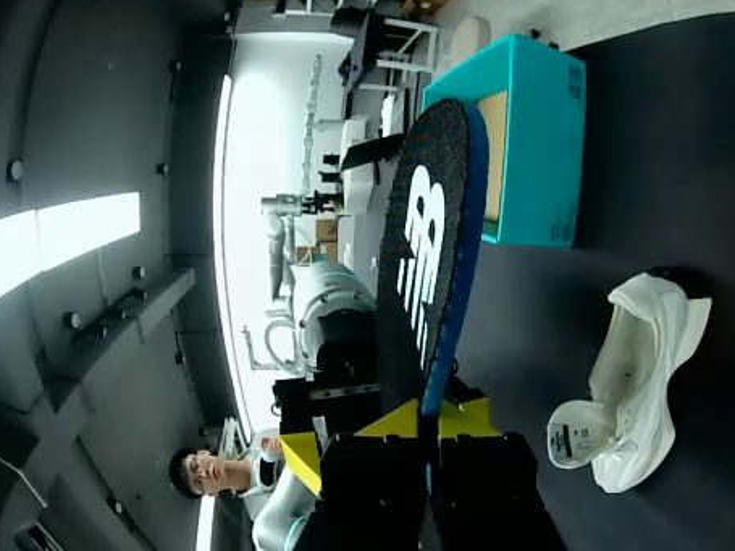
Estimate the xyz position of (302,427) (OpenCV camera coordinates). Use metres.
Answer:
(-0.041, 0.089, 0.186)

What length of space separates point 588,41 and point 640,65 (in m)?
1.329

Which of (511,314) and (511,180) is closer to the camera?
(511,180)

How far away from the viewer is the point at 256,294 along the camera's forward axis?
194.47 inches

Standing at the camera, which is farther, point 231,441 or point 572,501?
point 231,441

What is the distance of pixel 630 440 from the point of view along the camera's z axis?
237mm

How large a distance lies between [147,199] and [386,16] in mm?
3641

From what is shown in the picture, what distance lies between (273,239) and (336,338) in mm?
1521

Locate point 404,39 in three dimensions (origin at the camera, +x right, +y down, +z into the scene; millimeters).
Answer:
(309, -2807, 3335)

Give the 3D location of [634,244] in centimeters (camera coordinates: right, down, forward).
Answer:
(32.5, -3.9, 32.3)

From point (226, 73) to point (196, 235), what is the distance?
2351 millimetres

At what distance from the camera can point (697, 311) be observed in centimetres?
21.7

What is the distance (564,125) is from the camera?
1.253 ft

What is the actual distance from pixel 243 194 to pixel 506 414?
4.676 metres

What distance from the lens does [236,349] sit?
5029 mm

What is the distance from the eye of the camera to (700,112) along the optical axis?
0.197m

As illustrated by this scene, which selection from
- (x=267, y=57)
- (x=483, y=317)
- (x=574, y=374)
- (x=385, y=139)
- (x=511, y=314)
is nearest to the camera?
(x=574, y=374)

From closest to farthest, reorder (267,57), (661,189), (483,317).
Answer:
(661,189)
(483,317)
(267,57)

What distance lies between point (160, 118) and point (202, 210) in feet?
4.937

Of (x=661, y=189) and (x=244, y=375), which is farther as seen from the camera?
(x=244, y=375)

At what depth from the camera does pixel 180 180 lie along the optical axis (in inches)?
168.51

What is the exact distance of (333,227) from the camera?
462.7cm

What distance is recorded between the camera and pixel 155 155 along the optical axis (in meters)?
3.780
